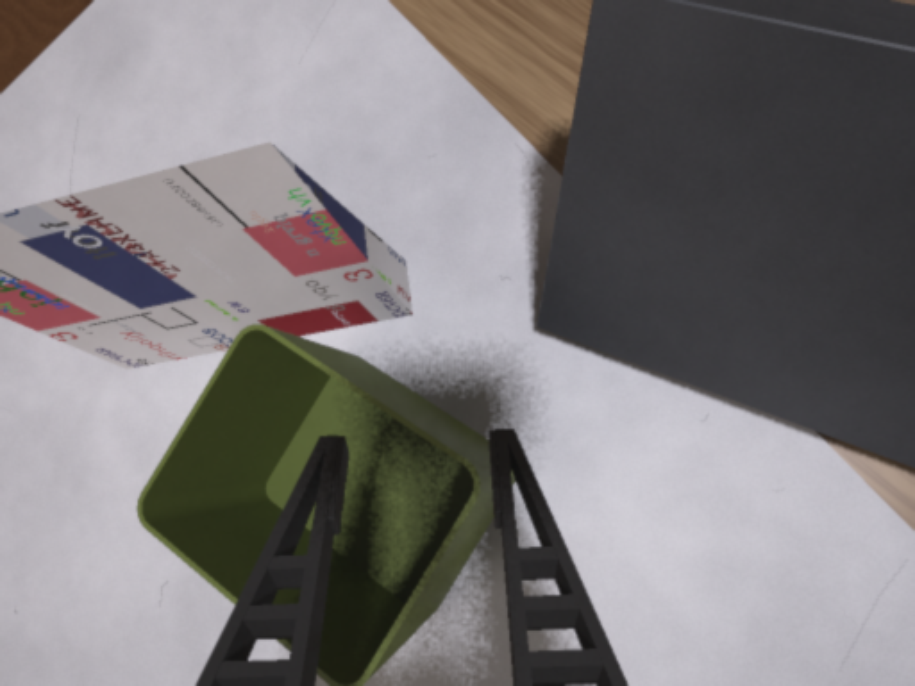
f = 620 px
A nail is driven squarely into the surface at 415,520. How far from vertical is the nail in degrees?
Approximately 0°
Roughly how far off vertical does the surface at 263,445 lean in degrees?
Approximately 0°
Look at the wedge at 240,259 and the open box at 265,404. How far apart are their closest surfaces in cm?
Approximately 1.1 cm
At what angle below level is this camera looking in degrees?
Approximately 74°
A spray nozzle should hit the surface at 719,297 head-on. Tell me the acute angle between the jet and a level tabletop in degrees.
Approximately 33°
